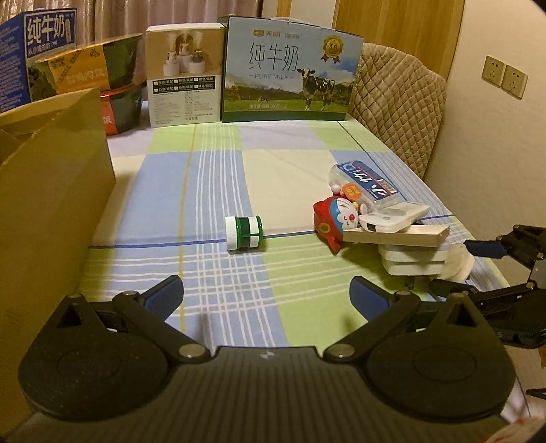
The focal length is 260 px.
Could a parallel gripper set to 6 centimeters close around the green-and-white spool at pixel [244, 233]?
Yes
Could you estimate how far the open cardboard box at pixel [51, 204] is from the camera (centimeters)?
14.0 centimeters
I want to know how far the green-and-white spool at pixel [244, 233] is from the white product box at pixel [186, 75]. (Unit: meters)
0.311 meters
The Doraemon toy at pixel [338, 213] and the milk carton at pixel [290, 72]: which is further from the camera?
The milk carton
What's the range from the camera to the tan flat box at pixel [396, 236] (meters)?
0.186 meters
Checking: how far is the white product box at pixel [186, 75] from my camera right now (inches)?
14.4 inches
